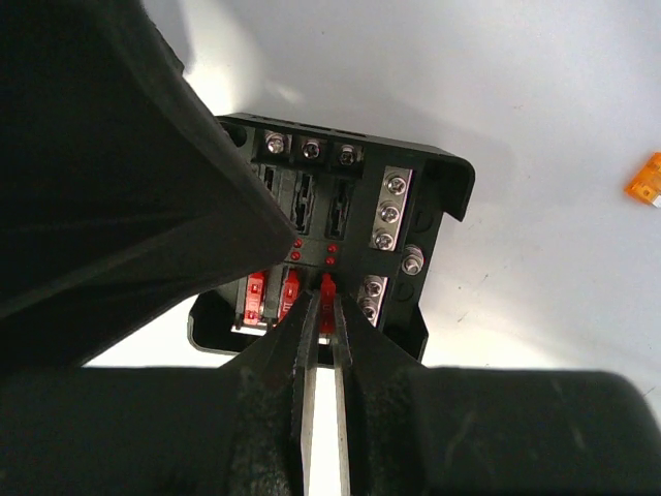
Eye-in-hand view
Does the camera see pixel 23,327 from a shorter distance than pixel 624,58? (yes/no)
Yes
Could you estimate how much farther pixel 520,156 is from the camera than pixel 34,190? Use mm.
112
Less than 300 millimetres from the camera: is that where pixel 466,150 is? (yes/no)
Yes
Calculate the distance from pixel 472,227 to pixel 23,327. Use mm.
157
